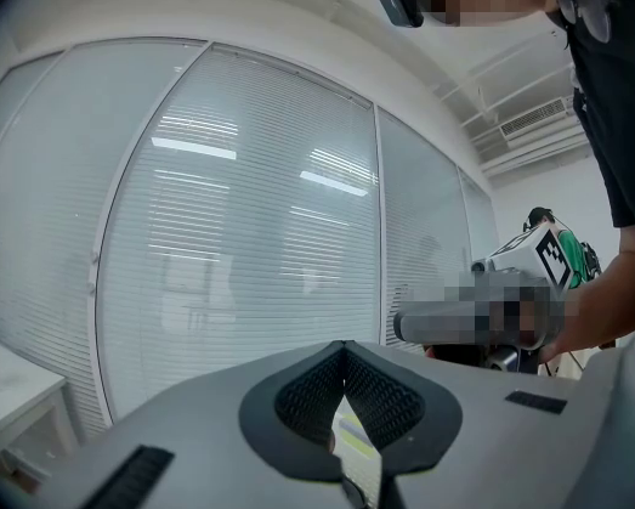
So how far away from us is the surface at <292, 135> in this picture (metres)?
0.728 metres
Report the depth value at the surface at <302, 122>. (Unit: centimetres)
75.7 centimetres
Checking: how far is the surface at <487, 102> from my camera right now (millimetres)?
1221 millimetres
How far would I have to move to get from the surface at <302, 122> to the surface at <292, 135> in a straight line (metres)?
0.111 metres
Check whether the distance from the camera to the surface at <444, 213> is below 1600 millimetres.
yes
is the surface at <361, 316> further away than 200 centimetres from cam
no
